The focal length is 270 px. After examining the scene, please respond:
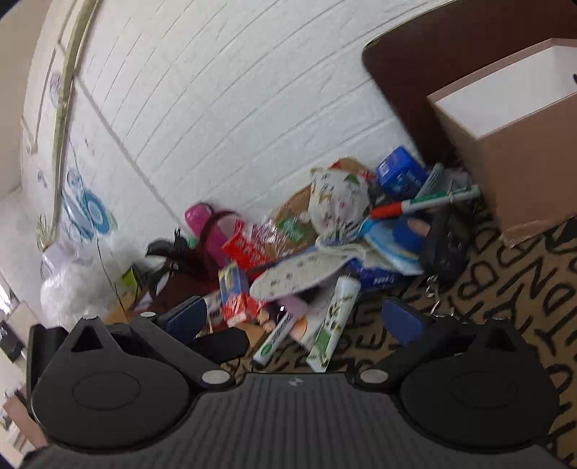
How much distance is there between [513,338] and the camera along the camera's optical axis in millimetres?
60

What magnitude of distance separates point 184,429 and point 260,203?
0.607m

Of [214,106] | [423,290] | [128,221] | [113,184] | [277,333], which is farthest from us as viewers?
[128,221]

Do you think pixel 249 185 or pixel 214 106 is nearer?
pixel 214 106

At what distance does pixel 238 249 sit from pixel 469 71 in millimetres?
472

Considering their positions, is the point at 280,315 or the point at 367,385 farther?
the point at 280,315

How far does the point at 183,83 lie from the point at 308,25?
311mm

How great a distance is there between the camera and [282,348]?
0.312 m

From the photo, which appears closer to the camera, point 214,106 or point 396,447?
point 396,447

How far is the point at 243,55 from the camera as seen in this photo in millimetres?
439

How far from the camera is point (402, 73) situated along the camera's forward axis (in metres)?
0.367

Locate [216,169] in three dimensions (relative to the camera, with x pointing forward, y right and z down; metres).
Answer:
(0.615, -0.191, -0.154)

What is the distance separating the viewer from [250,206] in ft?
2.121

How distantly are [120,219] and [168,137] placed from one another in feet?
1.584

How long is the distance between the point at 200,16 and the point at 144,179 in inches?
19.55

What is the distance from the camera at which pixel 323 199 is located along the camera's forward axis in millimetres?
333

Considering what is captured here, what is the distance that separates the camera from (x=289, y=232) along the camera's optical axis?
1.273ft

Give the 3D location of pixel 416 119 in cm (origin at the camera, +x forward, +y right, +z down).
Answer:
(40.3, 20.7, -19.6)

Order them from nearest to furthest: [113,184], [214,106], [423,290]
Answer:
[423,290], [214,106], [113,184]

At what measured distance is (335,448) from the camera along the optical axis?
0.117 ft

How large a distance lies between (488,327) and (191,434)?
3.65 inches

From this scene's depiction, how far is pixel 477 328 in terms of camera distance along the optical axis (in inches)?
2.89

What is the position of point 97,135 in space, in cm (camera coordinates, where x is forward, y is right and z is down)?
(67.5, -66.6, -32.6)
